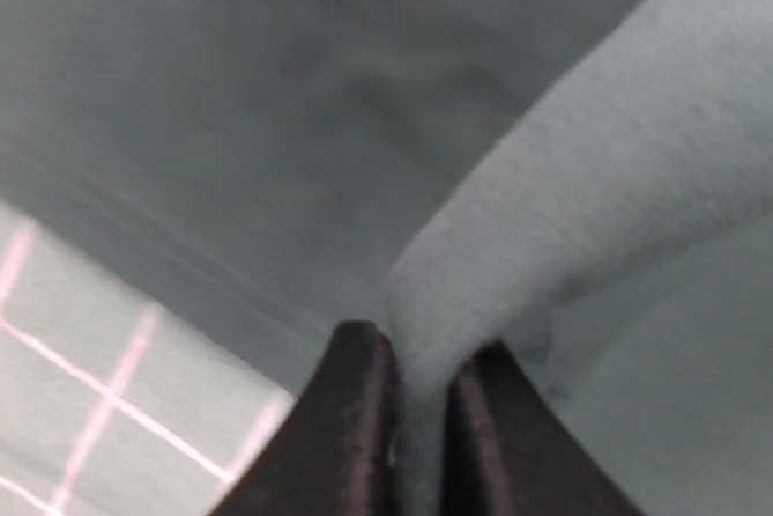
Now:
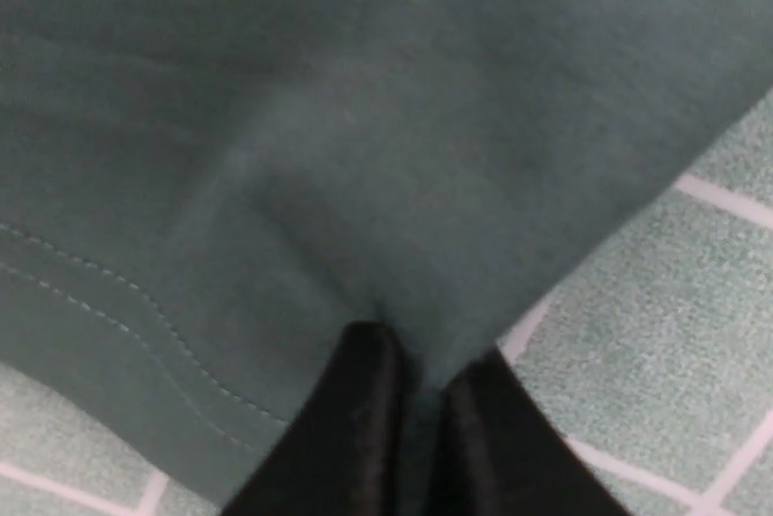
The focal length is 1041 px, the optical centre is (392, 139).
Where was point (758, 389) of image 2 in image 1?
out of view
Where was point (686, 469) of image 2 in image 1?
out of view
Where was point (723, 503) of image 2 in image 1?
out of view
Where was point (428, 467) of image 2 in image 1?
on the gripper
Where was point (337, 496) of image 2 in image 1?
on the gripper
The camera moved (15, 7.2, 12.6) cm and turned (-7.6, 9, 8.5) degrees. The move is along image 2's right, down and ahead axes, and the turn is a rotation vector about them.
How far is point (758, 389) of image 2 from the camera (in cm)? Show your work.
Match in image 1: out of view, so can't triangulate
Estimated depth: about 15.6 cm
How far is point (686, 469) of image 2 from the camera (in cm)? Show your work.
Match in image 1: out of view, so can't triangulate
Estimated depth: about 16.4 cm
